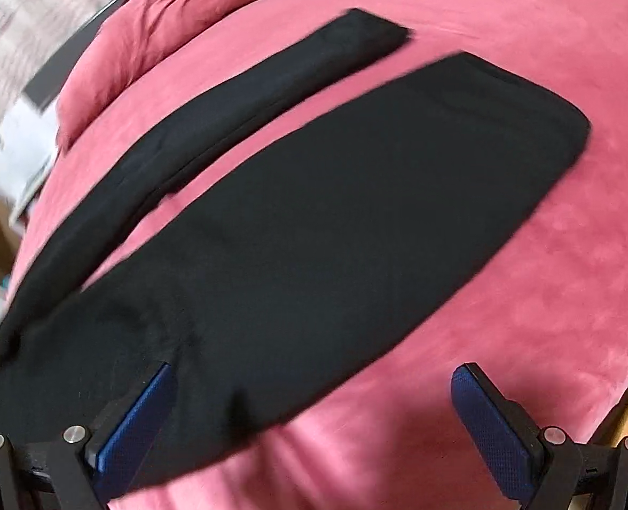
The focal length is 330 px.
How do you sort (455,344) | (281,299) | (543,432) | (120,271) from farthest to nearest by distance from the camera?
(120,271) → (281,299) → (455,344) → (543,432)

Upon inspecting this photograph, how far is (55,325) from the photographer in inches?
9.02

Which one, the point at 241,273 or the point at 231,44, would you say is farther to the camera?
the point at 231,44

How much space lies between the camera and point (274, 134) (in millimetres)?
267

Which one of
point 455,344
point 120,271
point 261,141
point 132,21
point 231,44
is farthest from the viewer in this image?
point 132,21

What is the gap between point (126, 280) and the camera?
21.4 cm

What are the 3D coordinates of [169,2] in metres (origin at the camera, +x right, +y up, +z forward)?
(-0.501, 0.888, 0.812)

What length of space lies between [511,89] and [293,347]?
0.766 feet

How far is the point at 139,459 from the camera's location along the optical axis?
7.0 cm

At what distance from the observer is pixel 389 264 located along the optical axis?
0.16 metres

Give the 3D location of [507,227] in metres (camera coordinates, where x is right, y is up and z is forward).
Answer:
(0.100, 0.015, 0.150)

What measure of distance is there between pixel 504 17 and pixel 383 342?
38.6 centimetres

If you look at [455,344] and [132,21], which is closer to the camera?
[455,344]

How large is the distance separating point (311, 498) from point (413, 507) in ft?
0.16

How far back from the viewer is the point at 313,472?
12.9 centimetres

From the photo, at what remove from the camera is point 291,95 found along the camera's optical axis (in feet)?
0.89

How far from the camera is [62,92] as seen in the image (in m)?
0.83

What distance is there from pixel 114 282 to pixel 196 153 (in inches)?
5.23

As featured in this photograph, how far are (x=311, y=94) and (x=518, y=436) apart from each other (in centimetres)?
29.5

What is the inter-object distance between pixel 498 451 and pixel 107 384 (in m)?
0.21

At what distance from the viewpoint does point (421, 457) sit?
0.381 ft

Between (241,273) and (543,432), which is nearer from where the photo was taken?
(543,432)

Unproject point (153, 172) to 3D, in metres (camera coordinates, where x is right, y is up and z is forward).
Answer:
(-0.149, 0.078, 0.274)
